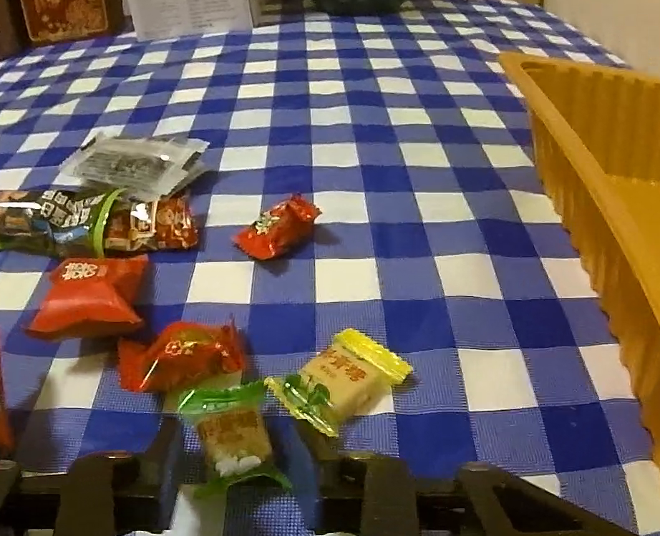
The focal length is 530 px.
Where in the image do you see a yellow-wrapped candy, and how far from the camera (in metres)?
[340, 378], 0.184 metres

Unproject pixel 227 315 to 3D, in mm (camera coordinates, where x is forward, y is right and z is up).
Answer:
(217, -42, -20)

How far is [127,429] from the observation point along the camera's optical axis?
17.3 cm

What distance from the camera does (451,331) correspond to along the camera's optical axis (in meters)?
0.211

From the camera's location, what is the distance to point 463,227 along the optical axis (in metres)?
0.264

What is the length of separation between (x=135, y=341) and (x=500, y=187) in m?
0.211

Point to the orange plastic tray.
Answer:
(594, 210)

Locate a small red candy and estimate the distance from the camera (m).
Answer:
(277,227), 0.239 m

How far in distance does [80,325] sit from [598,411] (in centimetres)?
19.7

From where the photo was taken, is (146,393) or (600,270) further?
(600,270)

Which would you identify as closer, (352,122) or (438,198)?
(438,198)

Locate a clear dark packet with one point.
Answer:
[136,163]

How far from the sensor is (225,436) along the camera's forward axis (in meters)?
0.157

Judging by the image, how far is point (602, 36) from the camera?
21.26 inches

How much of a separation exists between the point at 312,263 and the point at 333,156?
10.0 cm

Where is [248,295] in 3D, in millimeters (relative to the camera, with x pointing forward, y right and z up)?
(227, -35, -12)

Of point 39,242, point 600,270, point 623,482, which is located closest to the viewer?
point 623,482

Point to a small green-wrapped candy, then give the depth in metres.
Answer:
(236, 435), 0.158 metres

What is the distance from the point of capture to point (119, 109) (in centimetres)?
39.0

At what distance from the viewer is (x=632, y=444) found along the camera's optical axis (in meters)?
0.169

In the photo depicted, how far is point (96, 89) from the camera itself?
0.426 meters

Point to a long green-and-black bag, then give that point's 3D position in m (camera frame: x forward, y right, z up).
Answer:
[43, 224], at (0.241, -0.142, 0.024)

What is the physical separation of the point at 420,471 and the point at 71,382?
13.5 centimetres
